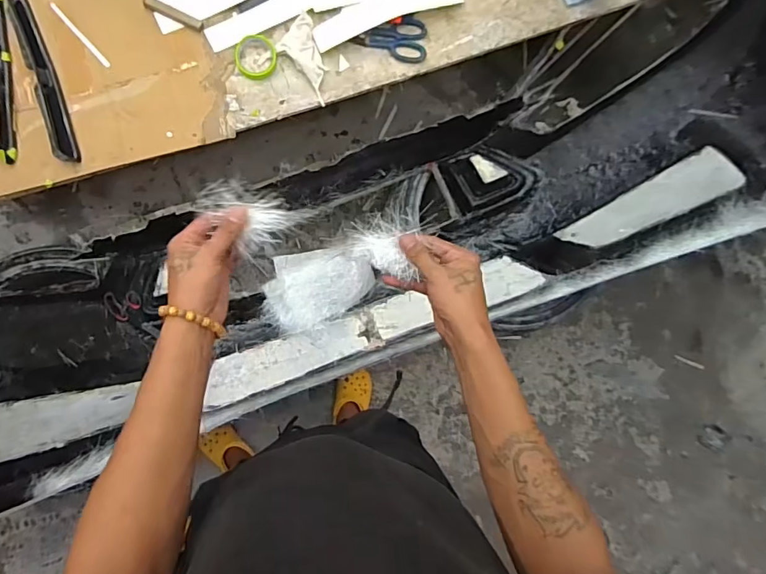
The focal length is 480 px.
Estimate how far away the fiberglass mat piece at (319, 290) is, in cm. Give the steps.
Edges: (263, 286), (374, 286)
Real size ≈ 27.8 cm
Apparent size = 374 - 263 = 111 px
Depth = focal length × real size / apparent size = 480 × 27.8 / 111 = 120.2 cm
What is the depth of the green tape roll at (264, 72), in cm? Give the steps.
Edges: (255, 34), (255, 80)
Real size ≈ 9.9 cm
Apparent size = 80 - 34 = 46 px
Depth = focal length × real size / apparent size = 480 × 9.9 / 46 = 103.3 cm
